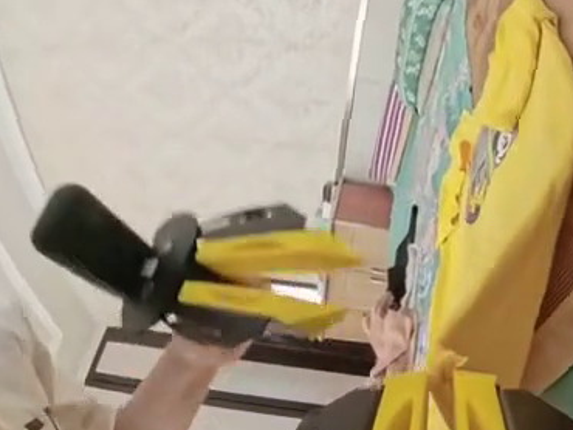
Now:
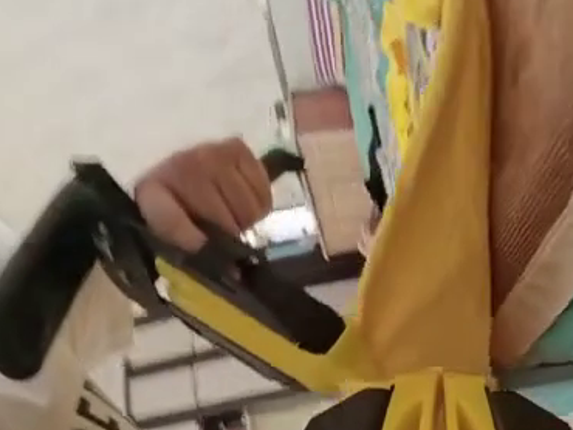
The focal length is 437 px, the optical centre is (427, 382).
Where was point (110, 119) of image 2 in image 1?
[181, 146]
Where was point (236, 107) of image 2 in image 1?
[292, 173]
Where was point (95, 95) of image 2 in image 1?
[171, 108]
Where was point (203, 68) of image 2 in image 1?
[274, 125]
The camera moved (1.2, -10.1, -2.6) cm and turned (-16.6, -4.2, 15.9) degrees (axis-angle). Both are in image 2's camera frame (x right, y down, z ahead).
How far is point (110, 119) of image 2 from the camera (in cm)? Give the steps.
Same point in image 1: (181, 146)
Lens distortion: too large to triangulate
Estimated depth ≈ 206.1 cm
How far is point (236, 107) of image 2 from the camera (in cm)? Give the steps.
Same point in image 1: (292, 173)
Lens distortion: too large to triangulate
Estimated depth ≈ 237.2 cm
